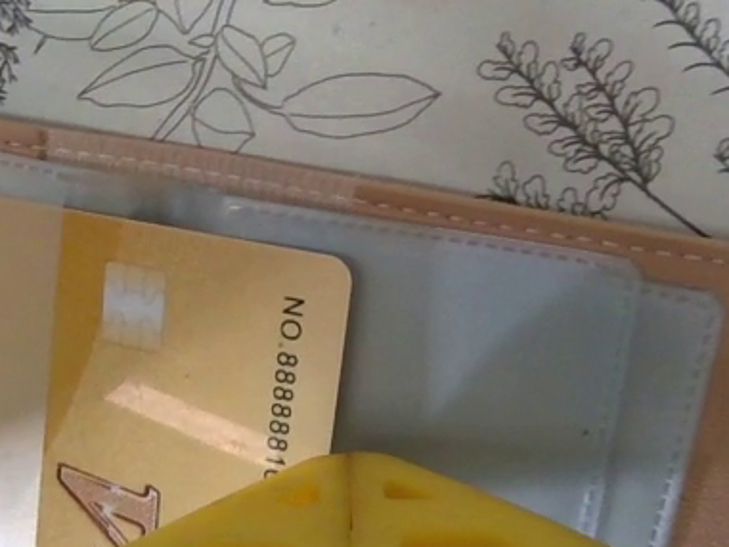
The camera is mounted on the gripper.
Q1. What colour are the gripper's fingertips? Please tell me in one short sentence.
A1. The gripper's fingertips are yellow.

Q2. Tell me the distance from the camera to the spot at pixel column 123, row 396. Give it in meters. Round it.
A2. 0.11 m or so.

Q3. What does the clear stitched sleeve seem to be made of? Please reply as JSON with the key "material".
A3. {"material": "plastic"}

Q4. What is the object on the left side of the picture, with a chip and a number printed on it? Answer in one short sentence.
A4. It is a card, much like a bank or membership card.

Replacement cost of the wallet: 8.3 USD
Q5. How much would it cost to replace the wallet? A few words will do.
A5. 8.3 USD

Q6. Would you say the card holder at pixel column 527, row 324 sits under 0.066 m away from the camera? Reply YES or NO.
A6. NO.

